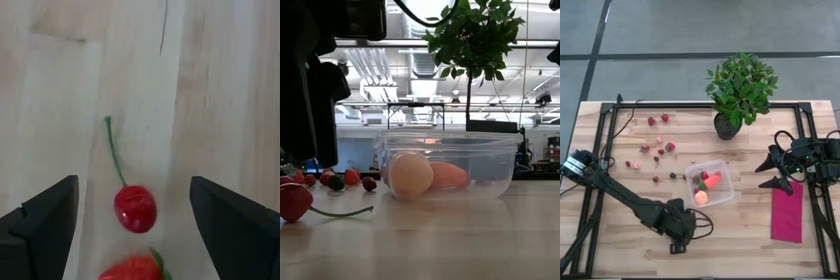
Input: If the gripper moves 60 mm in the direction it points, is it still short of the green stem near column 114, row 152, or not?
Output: no
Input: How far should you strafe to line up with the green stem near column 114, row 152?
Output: 9 mm left to line up with the green stem near column 114, row 152.
